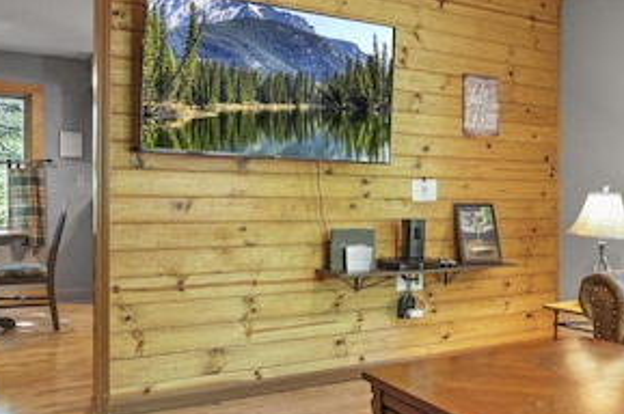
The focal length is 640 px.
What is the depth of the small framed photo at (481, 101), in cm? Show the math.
Edge pixels: (479, 75), (479, 136)
True size ~ 40.6 cm
Size in the image = 136 - 75 = 61 px
Distance = focal length * true size / size in the image = 640 * 40.6 / 61 = 426.0 cm
